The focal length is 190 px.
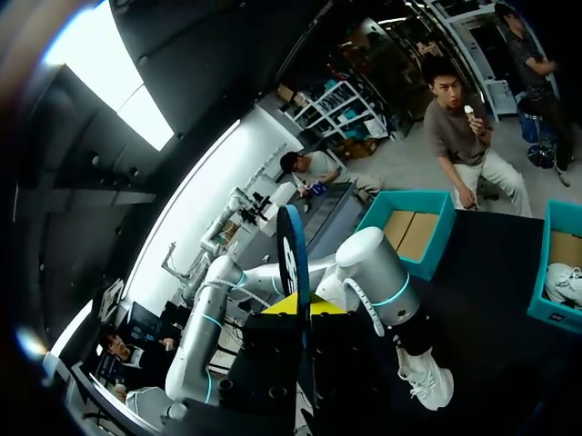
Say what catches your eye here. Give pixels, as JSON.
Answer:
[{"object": "shoe", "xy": [426, 376]}, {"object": "insole", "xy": [293, 255]}]

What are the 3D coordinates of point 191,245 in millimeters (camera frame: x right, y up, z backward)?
(-2785, -541, -4055)

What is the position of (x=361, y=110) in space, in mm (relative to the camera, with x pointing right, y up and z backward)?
(1037, 2104, -2994)

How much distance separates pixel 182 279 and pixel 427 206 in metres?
2.080

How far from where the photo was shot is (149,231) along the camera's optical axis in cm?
363.0

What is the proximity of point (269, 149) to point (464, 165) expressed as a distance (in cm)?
431.4

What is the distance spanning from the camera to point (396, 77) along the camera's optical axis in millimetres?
2953

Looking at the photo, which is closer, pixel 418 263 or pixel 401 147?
pixel 418 263

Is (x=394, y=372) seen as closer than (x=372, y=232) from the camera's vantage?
No

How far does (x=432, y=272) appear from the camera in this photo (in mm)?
545

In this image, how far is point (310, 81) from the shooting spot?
110.36 inches

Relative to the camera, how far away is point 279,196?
2550 mm

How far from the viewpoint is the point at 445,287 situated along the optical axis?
48.6 cm

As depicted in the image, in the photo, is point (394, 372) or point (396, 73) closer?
point (394, 372)

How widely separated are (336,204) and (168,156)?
14.640ft

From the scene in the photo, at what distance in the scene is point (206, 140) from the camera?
154.39 inches

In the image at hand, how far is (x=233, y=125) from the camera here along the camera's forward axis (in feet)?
13.237

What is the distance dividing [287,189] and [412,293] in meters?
2.396
